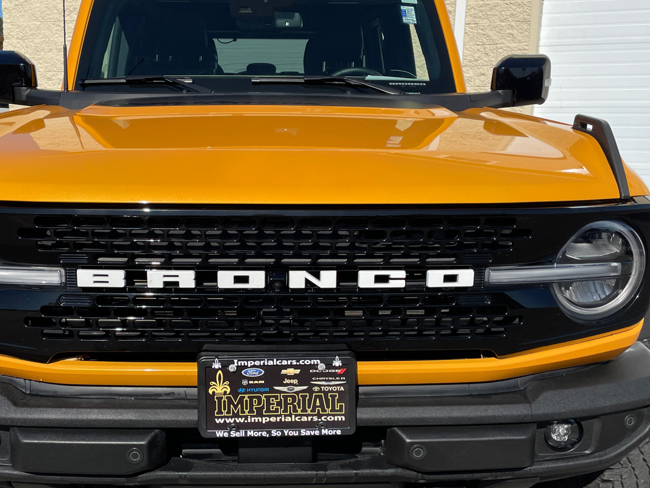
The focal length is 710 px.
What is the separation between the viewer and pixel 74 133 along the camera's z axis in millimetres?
2117

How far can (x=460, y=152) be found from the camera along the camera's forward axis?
2.03 m

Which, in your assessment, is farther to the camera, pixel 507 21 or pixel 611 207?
pixel 507 21

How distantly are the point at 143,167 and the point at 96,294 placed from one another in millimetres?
342

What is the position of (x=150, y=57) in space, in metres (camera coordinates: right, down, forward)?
(-0.75, -0.80, 3.10)

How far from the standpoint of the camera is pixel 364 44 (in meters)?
3.29

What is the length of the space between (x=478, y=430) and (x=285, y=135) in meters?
0.96

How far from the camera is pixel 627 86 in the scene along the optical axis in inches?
345

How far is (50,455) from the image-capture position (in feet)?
5.72

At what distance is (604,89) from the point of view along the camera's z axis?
8840 millimetres

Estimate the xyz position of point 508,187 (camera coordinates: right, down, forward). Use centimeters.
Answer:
(47, -14, 187)

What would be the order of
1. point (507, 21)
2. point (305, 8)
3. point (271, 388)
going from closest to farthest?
point (271, 388) → point (305, 8) → point (507, 21)

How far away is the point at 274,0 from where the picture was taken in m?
3.35

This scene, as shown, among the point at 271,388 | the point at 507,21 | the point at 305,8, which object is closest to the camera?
the point at 271,388

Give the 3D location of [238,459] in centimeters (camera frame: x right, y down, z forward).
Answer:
(-23, 57, 186)

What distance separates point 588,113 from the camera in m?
9.08

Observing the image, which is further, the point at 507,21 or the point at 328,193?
the point at 507,21

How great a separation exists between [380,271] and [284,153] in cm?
40

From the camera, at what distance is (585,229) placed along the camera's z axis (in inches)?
76.4

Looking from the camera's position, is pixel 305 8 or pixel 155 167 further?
pixel 305 8

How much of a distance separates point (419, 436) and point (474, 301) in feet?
1.25

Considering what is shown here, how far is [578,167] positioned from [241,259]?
38.7 inches

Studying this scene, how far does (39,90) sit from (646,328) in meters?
2.54
